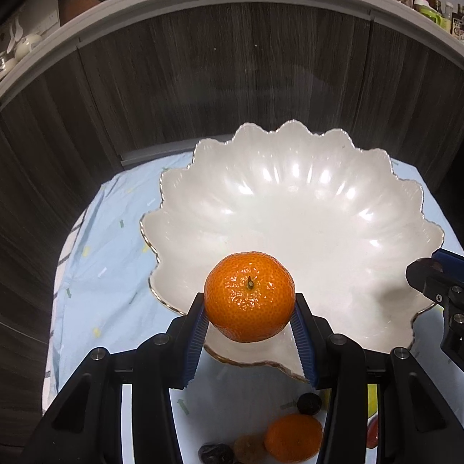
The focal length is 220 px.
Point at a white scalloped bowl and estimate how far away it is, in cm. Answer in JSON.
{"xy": [287, 200], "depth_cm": 26.5}
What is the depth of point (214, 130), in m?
0.445
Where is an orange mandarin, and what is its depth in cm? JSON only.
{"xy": [248, 300], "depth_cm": 9.2}
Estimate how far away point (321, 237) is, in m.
0.234
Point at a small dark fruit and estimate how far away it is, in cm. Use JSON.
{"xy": [309, 403], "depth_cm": 13.7}
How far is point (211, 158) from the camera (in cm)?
24.0
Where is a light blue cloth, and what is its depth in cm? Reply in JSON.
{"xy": [108, 268], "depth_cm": 21.8}
